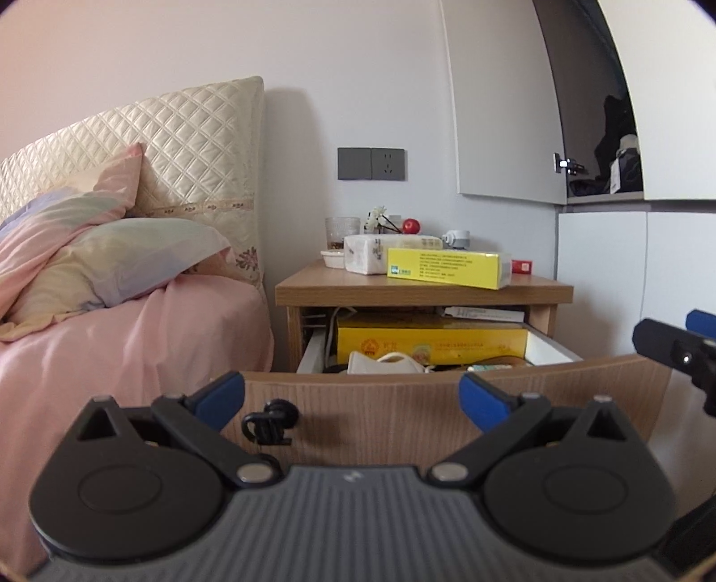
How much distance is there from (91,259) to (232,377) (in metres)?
0.36

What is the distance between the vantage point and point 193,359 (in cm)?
33.7

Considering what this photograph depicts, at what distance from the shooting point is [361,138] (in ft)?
2.56

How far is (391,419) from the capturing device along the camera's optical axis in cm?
20.3

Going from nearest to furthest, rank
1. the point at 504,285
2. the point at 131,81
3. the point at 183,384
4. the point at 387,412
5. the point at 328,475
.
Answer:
the point at 328,475
the point at 387,412
the point at 183,384
the point at 504,285
the point at 131,81

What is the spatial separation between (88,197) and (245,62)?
0.57 metres

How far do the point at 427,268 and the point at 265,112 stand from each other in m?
0.65

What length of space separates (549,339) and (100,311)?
0.57 m

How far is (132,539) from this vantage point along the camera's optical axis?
0.03 metres

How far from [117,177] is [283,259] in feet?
1.54

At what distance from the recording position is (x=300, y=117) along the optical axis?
76.1 cm

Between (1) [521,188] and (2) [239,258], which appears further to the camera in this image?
(1) [521,188]

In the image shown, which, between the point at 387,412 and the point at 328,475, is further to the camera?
the point at 387,412

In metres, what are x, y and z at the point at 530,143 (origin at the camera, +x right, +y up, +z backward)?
(0.494, 0.434, -0.767)

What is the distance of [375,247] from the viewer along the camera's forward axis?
471 mm

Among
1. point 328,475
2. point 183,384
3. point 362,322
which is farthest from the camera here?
point 362,322

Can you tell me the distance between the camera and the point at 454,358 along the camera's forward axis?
0.43 meters

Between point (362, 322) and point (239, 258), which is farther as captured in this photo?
point (239, 258)

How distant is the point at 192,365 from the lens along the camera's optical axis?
32.9 cm

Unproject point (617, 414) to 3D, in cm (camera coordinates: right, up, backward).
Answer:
(7.6, -3.4, -6.9)

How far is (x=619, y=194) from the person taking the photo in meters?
0.57

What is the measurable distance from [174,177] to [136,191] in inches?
3.96

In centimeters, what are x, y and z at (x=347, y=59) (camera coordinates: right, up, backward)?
(-2.2, 64.8, -73.1)
